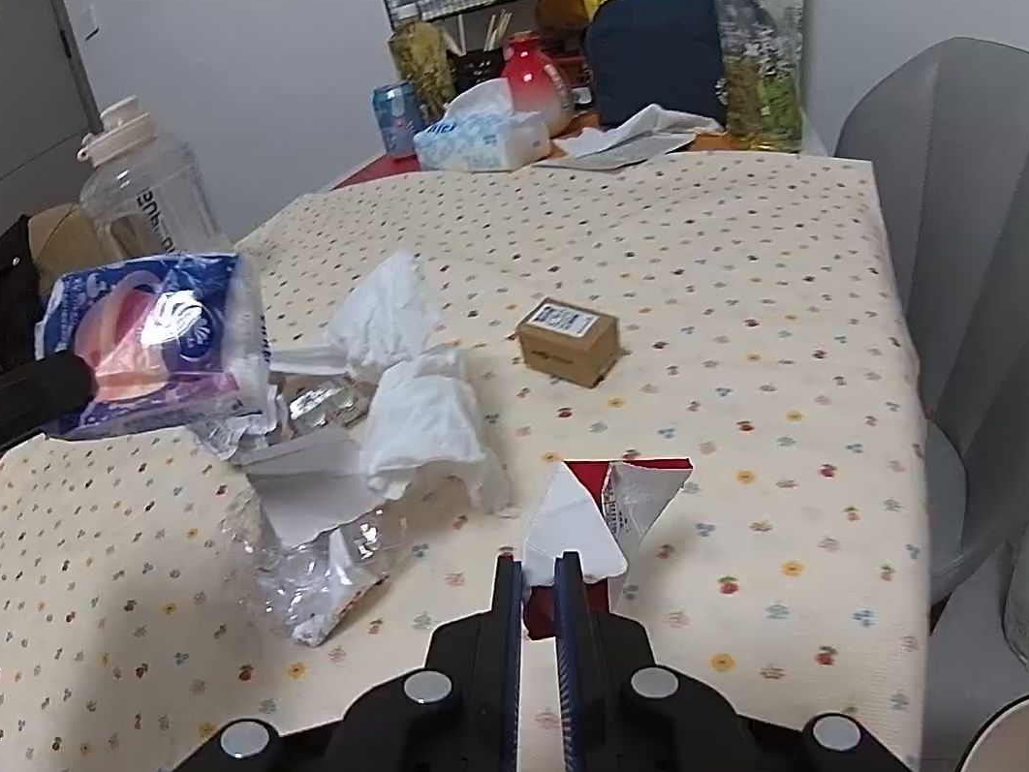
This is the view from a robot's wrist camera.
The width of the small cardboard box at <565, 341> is 3.8 cm.
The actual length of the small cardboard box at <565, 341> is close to 5.6 cm.
